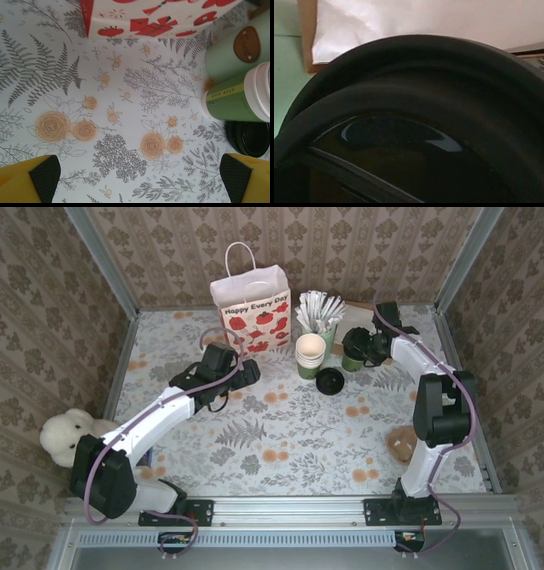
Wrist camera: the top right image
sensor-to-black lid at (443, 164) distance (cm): 6.7
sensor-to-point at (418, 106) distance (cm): 6.5
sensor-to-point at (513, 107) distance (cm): 7.1
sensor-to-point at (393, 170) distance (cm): 7.2
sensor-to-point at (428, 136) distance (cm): 6.7
